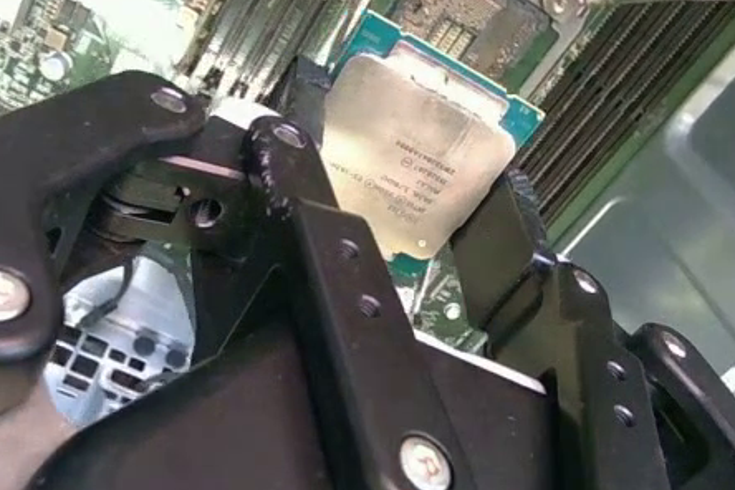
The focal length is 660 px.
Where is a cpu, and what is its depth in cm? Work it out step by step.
Position in the image: (414, 144)
Edge pixels: (325, 104), (481, 198)
Span in pixels = sqrt((481 - 325)^2 + (198 - 104)^2) = 182 px
Real span ≈ 4.2 cm
Distance = focal length * real span / span in pixels = 660 * 4.2 / 182 = 15.2 cm
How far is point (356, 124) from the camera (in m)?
0.14
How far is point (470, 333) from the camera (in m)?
0.31
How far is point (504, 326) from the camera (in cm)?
12.8
